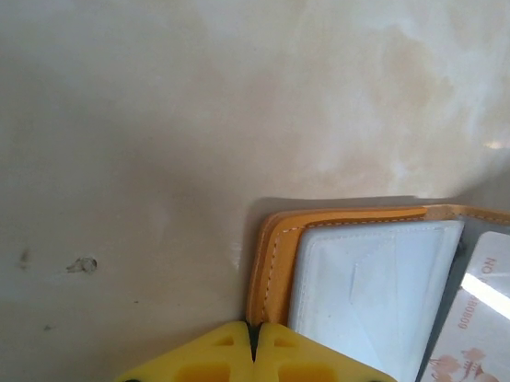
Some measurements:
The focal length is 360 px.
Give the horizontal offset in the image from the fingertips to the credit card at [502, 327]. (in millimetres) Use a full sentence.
The lateral move that lines the hand up with the credit card at [502, 327] is 78 millimeters right.

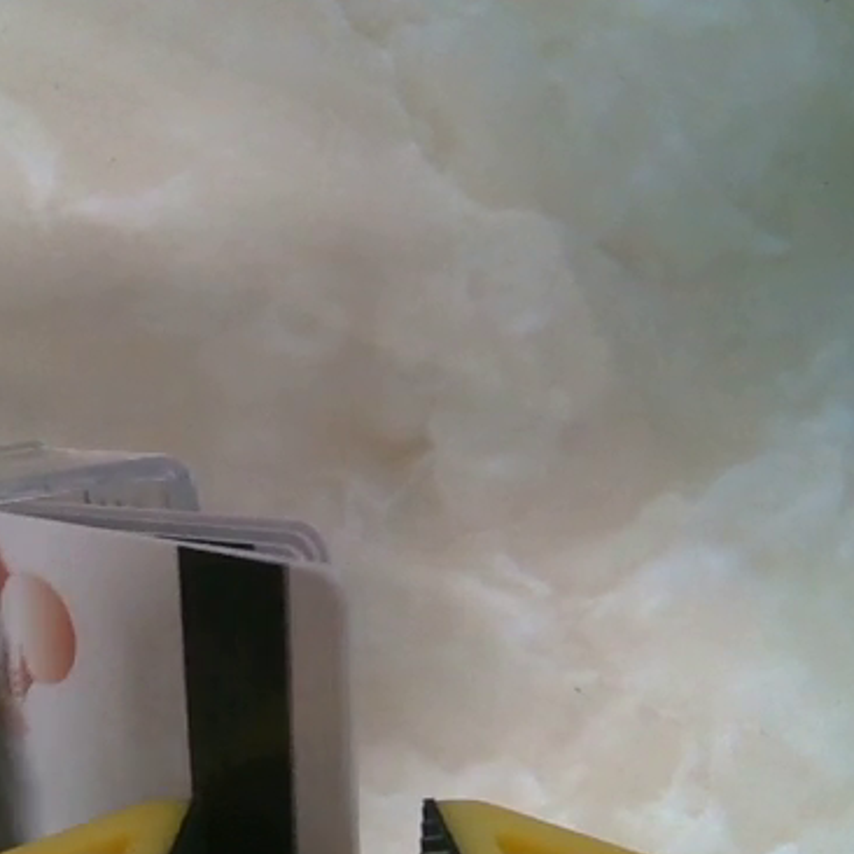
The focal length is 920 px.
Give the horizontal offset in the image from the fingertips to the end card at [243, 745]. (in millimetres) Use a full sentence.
The lateral move that lines the hand up with the end card at [243, 745] is 7 millimeters left.

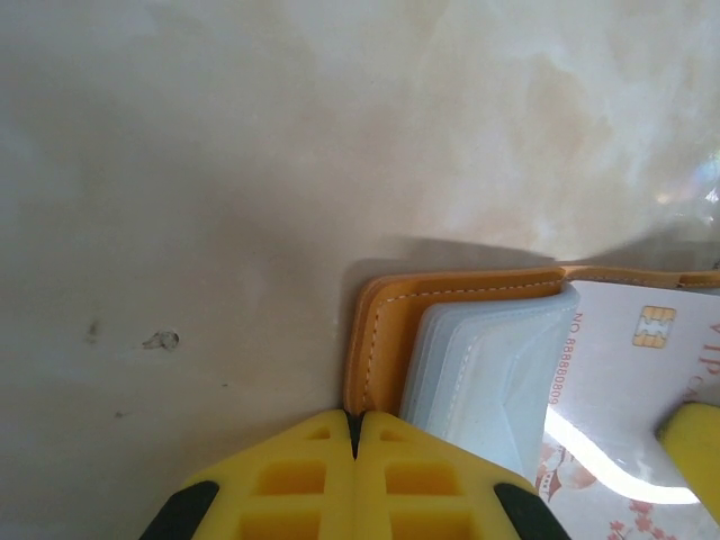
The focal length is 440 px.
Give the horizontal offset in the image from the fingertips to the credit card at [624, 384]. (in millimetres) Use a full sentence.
The lateral move that lines the hand up with the credit card at [624, 384] is 72 millimeters right.

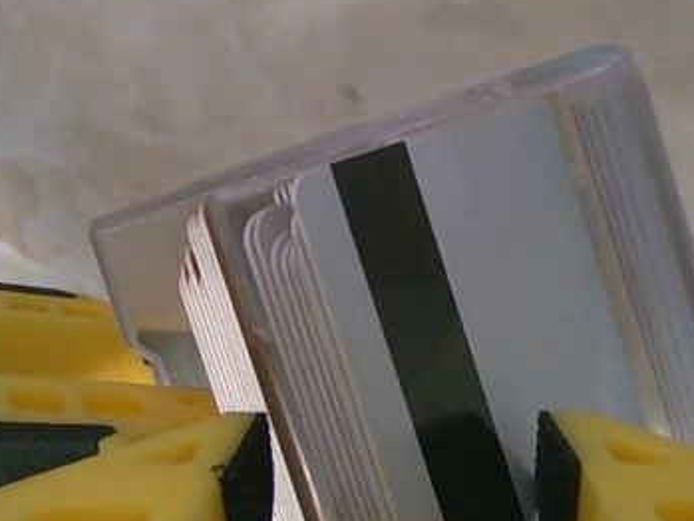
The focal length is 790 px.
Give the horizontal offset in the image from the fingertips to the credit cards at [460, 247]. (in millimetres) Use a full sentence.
The lateral move that lines the hand up with the credit cards at [460, 247] is 8 millimeters right.

